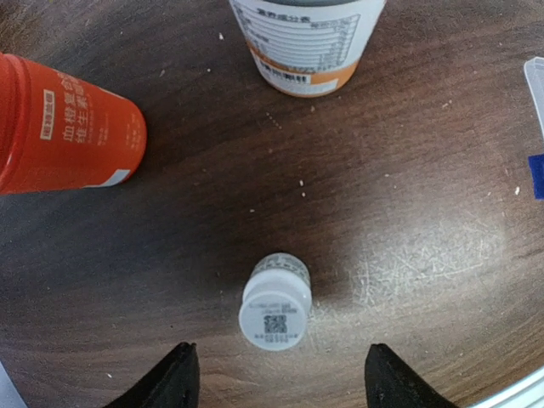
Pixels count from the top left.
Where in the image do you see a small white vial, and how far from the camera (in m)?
274,302, 0.099 m

